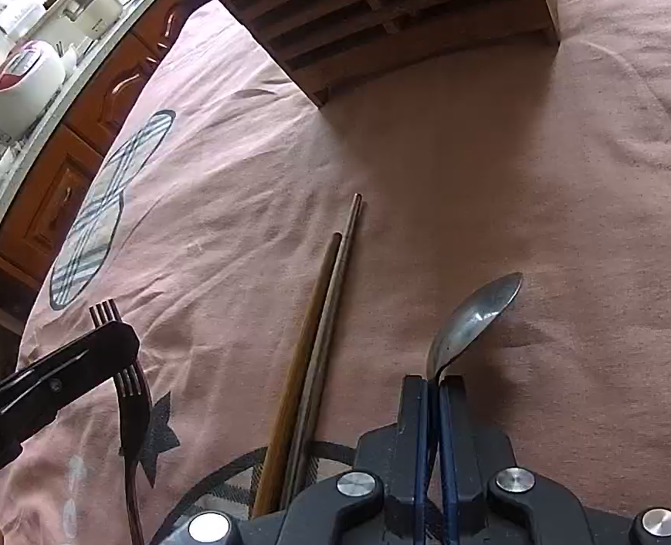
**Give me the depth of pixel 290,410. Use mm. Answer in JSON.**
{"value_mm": 155}

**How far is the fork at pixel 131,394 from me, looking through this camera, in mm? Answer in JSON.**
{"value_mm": 184}

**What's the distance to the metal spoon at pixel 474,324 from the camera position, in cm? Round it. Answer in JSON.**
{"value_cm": 11}

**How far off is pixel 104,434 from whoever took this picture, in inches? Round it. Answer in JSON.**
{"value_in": 9}

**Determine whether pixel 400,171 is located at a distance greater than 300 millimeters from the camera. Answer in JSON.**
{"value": false}

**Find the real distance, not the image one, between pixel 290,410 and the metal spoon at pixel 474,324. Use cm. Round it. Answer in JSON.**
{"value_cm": 7}

